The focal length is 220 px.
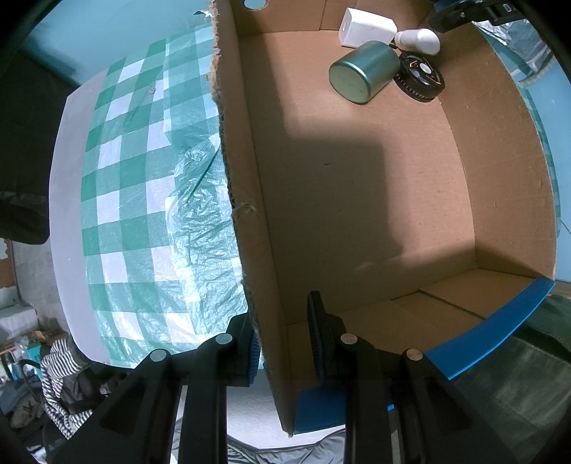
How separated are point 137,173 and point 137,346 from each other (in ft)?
0.574

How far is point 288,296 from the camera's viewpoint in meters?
0.170

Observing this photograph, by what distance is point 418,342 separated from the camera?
0.097 metres

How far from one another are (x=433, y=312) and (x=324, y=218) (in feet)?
0.370

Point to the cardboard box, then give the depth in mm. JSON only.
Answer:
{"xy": [357, 178], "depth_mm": 171}

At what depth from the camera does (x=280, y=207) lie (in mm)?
169

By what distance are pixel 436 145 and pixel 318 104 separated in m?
0.131

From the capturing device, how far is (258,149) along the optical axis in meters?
0.167

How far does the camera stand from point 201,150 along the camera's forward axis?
6.54 inches

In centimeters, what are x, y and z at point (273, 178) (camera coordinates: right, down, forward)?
(-0.8, -4.8, 16.8)

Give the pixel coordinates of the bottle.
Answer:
[419, 39]

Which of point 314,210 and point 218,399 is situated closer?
point 218,399

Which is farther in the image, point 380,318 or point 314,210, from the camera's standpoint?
point 314,210

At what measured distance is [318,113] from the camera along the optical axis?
168 mm

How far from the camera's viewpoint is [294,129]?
0.168m

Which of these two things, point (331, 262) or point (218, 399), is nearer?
point (218, 399)

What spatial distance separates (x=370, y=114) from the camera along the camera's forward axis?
169 millimetres

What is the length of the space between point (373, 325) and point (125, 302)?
222 mm

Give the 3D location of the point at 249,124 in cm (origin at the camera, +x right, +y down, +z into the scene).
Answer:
(-2.9, -9.7, 16.6)
